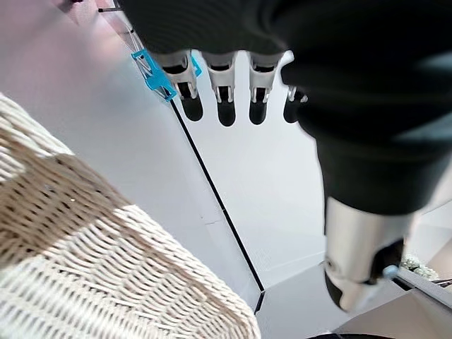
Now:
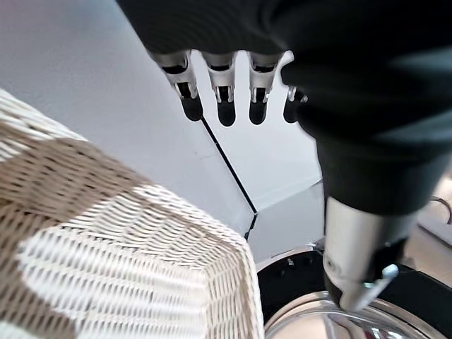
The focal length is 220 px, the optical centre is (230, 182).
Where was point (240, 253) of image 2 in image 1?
[246, 328]
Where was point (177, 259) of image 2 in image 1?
[173, 328]
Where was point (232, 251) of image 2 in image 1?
[237, 325]
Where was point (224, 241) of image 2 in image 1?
[228, 308]
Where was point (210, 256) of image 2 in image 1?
[211, 329]
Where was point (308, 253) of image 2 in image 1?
[328, 338]
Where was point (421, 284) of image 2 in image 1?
out of view
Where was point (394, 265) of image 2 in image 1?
on the gripper
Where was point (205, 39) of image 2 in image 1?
on the gripper
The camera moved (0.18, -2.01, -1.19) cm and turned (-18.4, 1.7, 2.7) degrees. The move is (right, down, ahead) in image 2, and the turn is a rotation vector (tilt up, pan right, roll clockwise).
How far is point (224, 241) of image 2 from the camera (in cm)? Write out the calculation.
Same point in image 1: (228, 308)
Lens distortion: small
Without the rotation = (228, 308) rotated by (18.4, -1.7, -2.7) degrees = (226, 227)
Disparity in y = 227 - 241 = -14 px
Pixels from centre = 227 - 182 = 45 px
Depth = (focal length × move down - pixels from centre × move ahead) / disparity = (220 × (-2.01) - 45 × (-1.19)) / (-14) = (-442.2 - (-53.55)) / (-14) = -388.65 / (-14) = 27.8 cm
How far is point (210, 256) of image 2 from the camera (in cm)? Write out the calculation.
Same point in image 1: (211, 329)
Lens distortion: small
Without the rotation = (211, 329) rotated by (18.4, -1.7, -2.7) degrees = (212, 243)
Disparity in y = 243 - 256 = -13 px
Pixels from centre = 243 - 182 = 61 px
Depth = (focal length × move down - pixels from centre × move ahead) / disparity = (220 × (-2.01) - 61 × (-1.19)) / (-13) = (-442.2 - (-72.59)) / (-13) = -369.61 / (-13) = 28.4 cm
